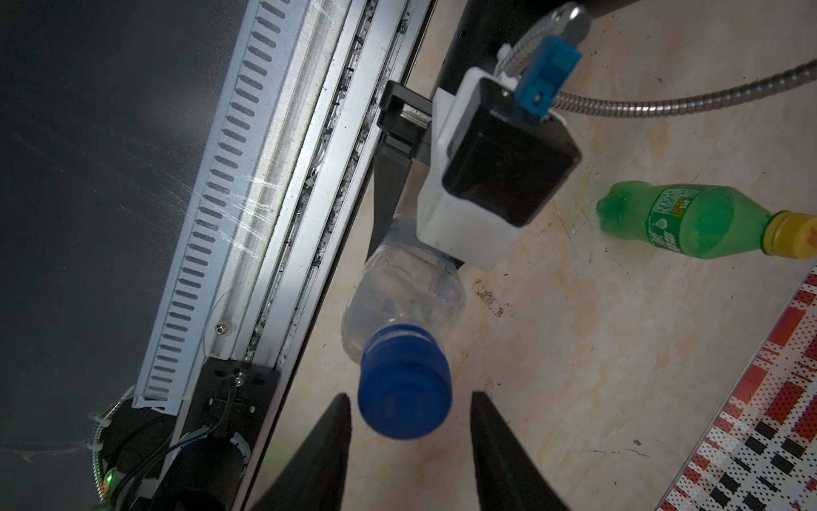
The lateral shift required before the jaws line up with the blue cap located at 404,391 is 0.3 centimetres to the left.
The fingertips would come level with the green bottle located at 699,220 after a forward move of 17.0 centimetres.
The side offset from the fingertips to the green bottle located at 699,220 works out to 24.6 centimetres to the right.
